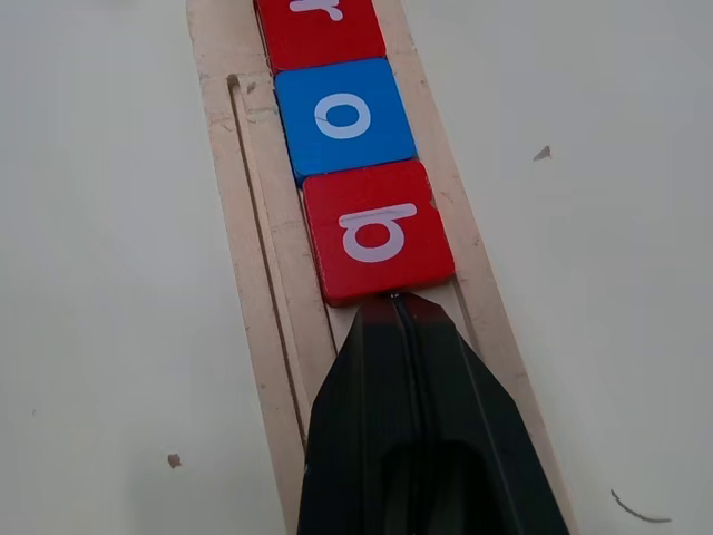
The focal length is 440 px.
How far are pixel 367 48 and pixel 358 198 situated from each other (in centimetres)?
3.9

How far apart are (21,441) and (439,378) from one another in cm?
8.5

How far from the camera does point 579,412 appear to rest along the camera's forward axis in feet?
0.328

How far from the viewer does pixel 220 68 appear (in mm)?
104

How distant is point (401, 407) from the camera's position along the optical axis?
63 millimetres

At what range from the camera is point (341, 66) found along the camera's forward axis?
0.334 ft

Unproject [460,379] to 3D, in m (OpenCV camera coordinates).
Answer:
(0.017, 0.018, 0.069)

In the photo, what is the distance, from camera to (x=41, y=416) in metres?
0.090

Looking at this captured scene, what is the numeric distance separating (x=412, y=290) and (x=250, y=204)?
0.131ft

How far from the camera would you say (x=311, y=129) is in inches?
3.82

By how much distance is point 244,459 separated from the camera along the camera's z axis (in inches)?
3.55

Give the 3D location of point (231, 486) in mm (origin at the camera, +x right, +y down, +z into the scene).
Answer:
(-24, 45, 89)

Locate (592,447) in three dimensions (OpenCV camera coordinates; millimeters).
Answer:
(54, 41, 98)

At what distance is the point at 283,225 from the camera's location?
0.095 metres

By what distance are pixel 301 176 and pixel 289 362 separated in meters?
0.039

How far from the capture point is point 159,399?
0.093m

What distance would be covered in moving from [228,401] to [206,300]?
0.023 meters

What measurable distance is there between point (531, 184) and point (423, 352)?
6.2 centimetres
